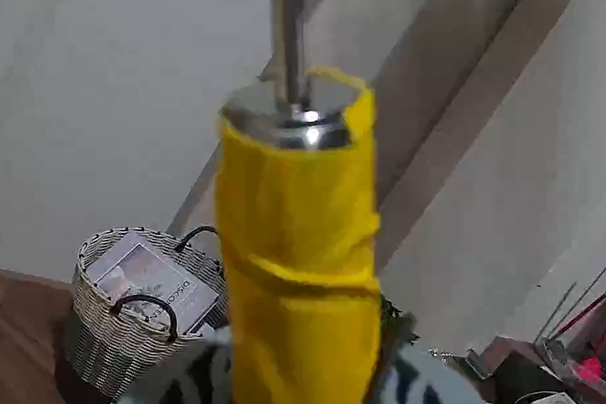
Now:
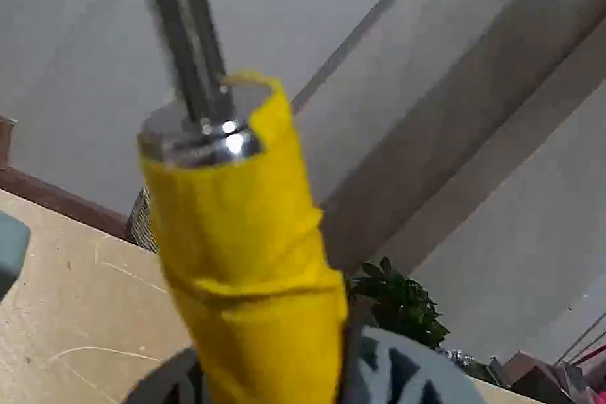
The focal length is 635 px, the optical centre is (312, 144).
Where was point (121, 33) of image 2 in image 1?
[34, 107]
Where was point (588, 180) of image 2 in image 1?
[528, 163]
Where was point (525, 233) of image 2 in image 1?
[477, 225]
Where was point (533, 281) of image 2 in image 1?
[494, 269]
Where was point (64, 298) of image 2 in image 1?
out of view
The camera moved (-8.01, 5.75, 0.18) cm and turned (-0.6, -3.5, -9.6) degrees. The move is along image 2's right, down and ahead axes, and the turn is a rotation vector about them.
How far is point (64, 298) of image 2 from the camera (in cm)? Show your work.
Match in image 1: out of view, so can't triangulate
Depth by eye ~ 26.3 cm
